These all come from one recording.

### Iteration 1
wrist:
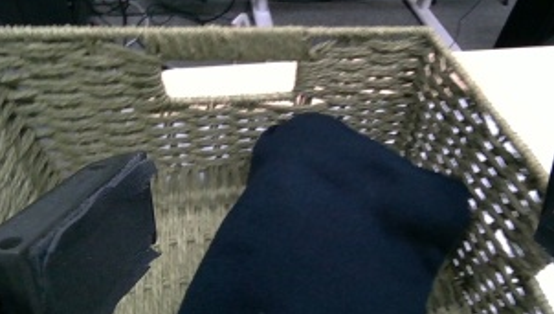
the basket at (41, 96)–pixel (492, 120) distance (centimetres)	25
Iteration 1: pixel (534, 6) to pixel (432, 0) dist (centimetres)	48

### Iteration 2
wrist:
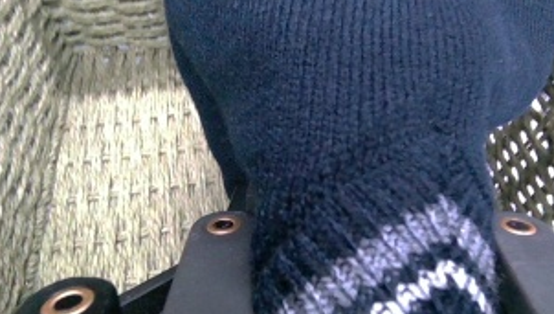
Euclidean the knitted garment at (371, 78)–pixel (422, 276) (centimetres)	4
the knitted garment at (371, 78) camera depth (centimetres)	7
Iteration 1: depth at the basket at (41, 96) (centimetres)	24
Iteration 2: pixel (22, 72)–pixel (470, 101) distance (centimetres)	23
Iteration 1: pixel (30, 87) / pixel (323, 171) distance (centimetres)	17
